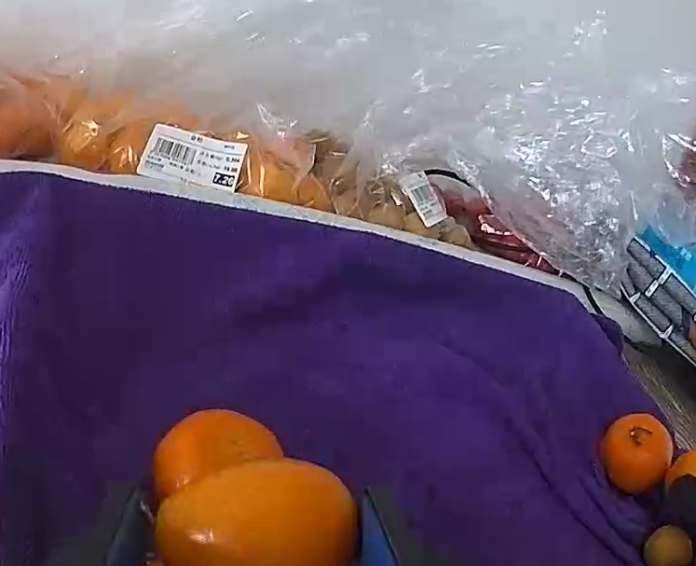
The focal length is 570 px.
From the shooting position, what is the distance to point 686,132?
356mm

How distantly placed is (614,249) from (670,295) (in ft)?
0.275

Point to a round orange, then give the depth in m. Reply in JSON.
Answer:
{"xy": [214, 446], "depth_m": 0.153}

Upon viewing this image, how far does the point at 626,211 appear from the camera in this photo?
0.384 meters

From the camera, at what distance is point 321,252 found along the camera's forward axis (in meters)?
0.274

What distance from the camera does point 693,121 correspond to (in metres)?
0.357

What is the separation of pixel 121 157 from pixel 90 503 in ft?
0.702

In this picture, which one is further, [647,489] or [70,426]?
[647,489]

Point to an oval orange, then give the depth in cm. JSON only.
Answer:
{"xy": [259, 531], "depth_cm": 9.5}

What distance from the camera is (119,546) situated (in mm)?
83

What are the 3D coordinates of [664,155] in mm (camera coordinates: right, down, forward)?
(229, -96, 359)

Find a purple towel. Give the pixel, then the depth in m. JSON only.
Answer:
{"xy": [306, 324], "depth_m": 0.262}

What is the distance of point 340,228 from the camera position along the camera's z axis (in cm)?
28.5

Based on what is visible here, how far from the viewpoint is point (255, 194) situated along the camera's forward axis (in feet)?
1.036

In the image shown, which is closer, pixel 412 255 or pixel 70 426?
pixel 70 426

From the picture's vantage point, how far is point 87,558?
3.06 inches

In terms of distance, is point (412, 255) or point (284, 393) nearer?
point (284, 393)

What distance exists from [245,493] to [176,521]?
0.047ft

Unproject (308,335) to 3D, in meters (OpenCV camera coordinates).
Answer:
(-0.018, 0.023, 0.257)

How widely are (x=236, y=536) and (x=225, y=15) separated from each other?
333 mm
